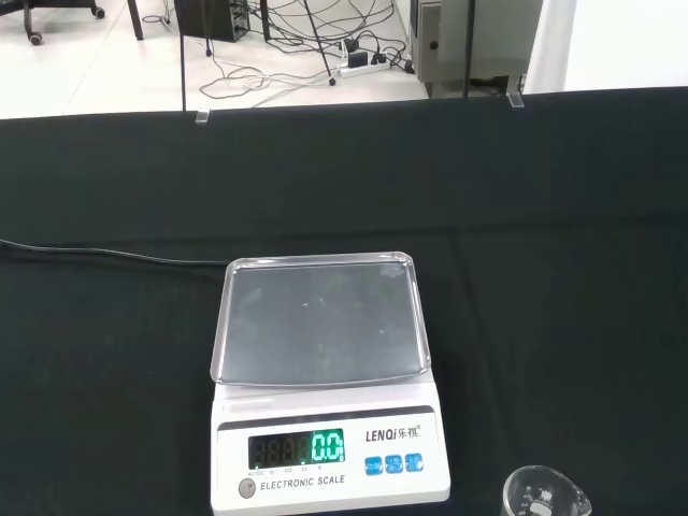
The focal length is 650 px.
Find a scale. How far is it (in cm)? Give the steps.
Location: (326, 419)
Endpoints: (215, 389), (432, 379)
Size in pixels = √((432 - 215)² + (389 - 379)²) = 217 px
Physical size ≈ 18.3 cm
Distance from the camera = focal length × physical size / size in pixels = 650 × 18.3 / 217 = 54.8 cm
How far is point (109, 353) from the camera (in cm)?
66.0
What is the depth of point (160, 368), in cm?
64.4
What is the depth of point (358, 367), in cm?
55.2
